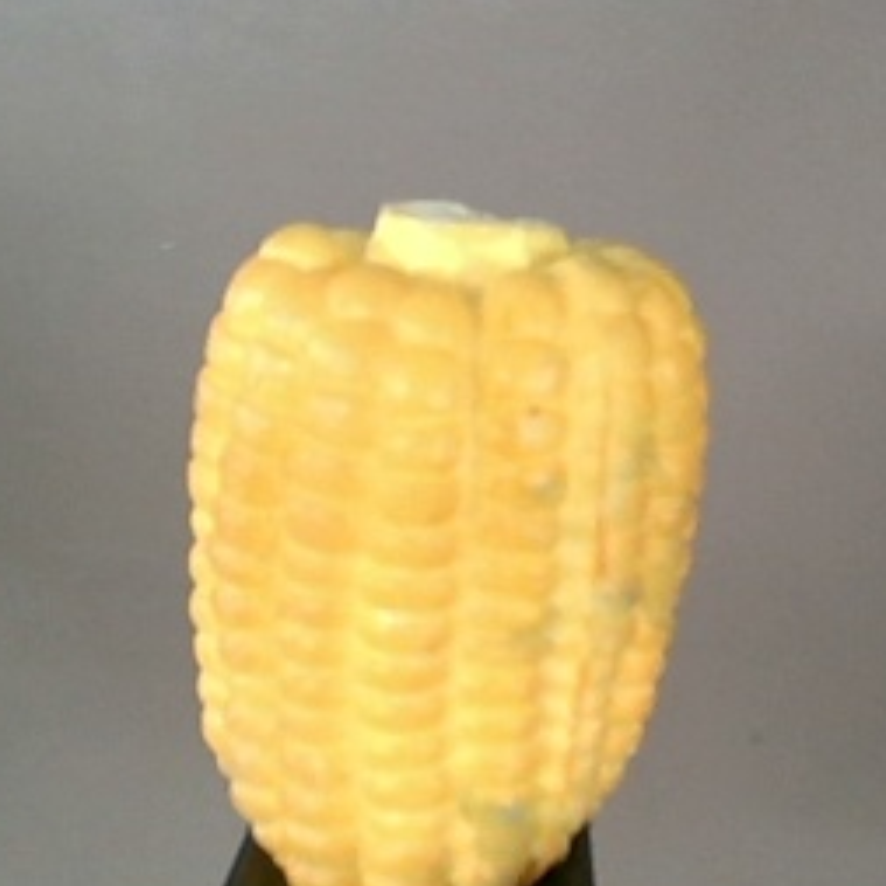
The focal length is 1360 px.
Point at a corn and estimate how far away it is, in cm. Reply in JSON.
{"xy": [453, 404], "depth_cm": 11.2}
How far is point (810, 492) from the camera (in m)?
0.467
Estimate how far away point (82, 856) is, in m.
0.545
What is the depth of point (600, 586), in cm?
11.9
